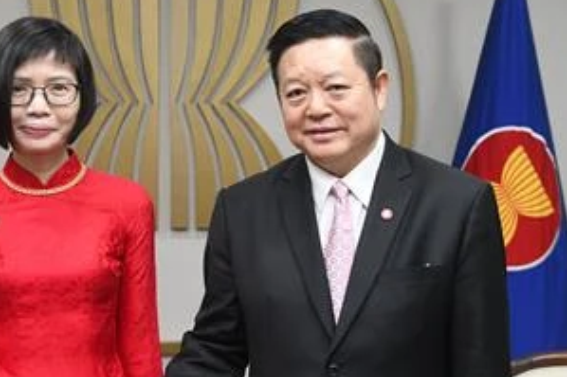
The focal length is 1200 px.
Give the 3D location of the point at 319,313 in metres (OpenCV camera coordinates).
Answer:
(0.05, 0.19, 1.79)

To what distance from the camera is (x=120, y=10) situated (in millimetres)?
4257

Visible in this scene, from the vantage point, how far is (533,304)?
4051mm

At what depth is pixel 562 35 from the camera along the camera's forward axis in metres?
4.52

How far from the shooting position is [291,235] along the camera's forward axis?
1.84 metres

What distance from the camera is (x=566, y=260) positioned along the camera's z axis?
13.4 ft

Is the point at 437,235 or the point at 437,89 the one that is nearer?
the point at 437,235

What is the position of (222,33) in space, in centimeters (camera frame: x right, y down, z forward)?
(-22, -56, 430)

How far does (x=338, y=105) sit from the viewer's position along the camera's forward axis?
5.91ft

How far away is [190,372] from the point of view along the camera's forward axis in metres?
1.96

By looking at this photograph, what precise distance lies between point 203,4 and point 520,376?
1797 millimetres

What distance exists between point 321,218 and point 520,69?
240 cm

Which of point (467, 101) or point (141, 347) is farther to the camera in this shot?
point (467, 101)

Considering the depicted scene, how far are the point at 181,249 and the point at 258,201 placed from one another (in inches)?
96.2

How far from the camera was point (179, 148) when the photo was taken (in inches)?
169

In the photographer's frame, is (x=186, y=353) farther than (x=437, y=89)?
No

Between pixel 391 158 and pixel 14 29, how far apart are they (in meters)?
0.67

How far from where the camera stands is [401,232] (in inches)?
71.4

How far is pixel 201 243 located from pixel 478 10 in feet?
4.34

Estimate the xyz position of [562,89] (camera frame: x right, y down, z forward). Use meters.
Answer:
(1.03, -0.37, 4.53)

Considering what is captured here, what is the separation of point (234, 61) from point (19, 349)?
8.06 feet
